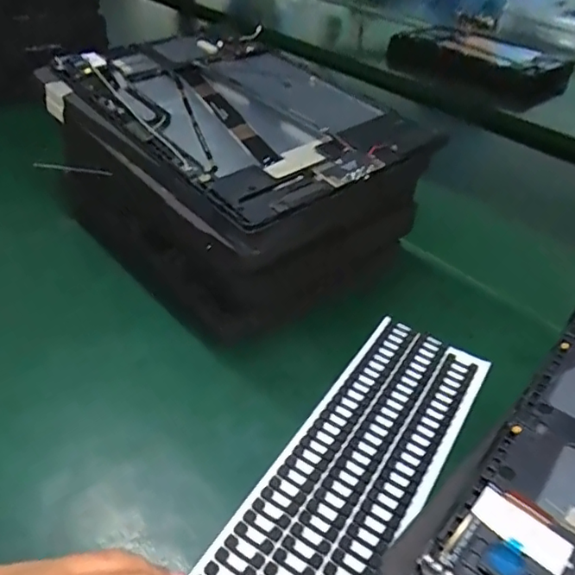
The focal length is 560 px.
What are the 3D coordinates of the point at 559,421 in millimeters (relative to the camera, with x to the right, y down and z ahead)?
(82, 41, 170)

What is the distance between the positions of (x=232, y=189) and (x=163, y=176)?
51mm

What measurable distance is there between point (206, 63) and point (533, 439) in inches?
13.66

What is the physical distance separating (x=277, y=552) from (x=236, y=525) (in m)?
0.022

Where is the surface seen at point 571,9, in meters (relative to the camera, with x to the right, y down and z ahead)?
(0.508, -0.499, 1.002)

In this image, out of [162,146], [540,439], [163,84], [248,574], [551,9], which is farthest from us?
[551,9]

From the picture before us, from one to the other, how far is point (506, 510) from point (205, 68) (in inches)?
13.97

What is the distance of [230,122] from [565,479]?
0.270 m

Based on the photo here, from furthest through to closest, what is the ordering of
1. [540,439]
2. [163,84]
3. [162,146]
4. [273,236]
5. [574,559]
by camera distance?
[163,84] → [162,146] → [273,236] → [540,439] → [574,559]

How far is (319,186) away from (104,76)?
192mm

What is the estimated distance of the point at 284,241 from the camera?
287 millimetres

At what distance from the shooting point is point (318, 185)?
0.295 meters

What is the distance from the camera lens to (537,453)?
0.161 metres

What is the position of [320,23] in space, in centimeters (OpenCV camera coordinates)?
(9.9, -78.7, 166.8)

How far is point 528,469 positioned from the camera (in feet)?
0.516

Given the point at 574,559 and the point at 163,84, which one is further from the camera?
the point at 163,84

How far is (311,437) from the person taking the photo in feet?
0.960

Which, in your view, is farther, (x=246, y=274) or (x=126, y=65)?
(x=126, y=65)

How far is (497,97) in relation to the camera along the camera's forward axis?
2.783 feet

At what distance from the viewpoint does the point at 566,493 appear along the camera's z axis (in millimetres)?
152

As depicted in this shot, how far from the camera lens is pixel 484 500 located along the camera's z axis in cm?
14.6

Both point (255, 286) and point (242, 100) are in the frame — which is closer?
point (255, 286)

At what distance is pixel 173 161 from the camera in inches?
12.09
